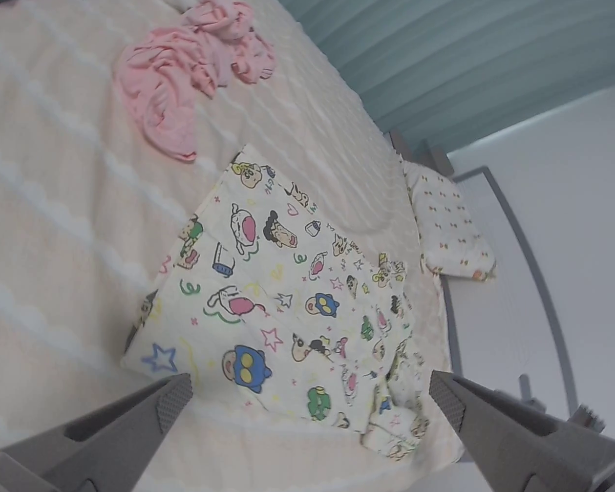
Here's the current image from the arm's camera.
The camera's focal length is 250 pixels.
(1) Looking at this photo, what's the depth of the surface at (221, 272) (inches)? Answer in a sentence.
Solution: The depth is 9 inches.
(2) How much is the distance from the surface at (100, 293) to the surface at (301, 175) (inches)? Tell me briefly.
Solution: Best guess: 14 inches.
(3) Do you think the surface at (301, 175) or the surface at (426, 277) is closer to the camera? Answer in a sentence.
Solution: The surface at (301, 175) is the nearer one.
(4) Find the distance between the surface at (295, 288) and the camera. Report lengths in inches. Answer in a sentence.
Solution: It's about 13 inches away.
